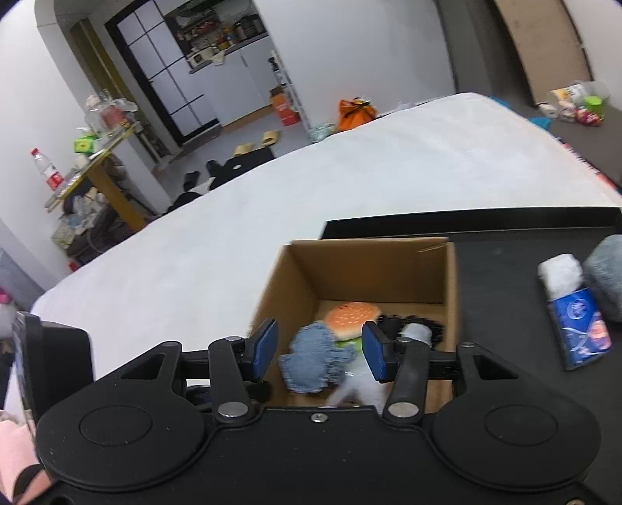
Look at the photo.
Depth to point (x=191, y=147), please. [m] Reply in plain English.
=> Its depth is about 2.66m.
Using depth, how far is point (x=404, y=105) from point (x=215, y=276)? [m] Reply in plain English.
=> Straight line: 1.33m.
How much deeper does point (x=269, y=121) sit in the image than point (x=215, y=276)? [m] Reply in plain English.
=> Roughly 1.74m.
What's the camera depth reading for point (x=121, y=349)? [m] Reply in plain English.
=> The depth is 0.41m.
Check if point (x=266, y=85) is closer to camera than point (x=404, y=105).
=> No.
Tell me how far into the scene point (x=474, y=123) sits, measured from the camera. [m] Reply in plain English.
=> About 0.45m.
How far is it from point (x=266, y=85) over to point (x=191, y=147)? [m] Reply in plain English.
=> Around 1.06m.
